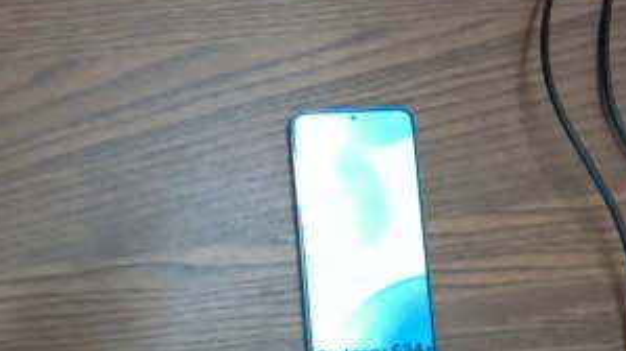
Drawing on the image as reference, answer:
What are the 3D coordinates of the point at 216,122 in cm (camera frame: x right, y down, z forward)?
(-5.8, -3.1, 40.3)

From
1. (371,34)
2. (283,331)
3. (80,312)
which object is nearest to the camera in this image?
(80,312)

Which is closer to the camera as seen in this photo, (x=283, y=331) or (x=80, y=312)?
(x=80, y=312)

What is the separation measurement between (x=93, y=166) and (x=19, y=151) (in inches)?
1.65

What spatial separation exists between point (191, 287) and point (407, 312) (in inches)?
4.98

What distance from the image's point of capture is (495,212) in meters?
0.44

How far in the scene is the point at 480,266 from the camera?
1.403 feet

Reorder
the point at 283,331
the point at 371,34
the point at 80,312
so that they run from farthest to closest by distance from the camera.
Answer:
the point at 371,34, the point at 283,331, the point at 80,312

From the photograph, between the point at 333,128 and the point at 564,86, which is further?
the point at 564,86

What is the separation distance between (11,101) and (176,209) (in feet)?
0.37

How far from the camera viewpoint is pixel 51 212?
1.212 feet

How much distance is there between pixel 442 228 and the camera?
0.43 metres

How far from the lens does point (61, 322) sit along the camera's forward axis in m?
0.36

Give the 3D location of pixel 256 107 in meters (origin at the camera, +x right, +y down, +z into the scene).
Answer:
(-0.035, -0.040, 0.411)

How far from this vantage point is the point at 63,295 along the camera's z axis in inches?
14.28

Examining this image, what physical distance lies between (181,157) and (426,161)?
0.15 meters

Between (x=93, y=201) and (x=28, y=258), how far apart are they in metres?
0.05

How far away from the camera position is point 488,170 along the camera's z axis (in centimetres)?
44.1

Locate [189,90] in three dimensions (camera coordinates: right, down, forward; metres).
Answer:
(-0.074, -0.050, 0.403)

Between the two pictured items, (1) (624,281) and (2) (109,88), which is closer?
(2) (109,88)

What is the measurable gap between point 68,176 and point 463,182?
23.8cm

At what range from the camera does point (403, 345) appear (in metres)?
0.40

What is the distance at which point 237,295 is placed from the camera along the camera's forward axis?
0.39m
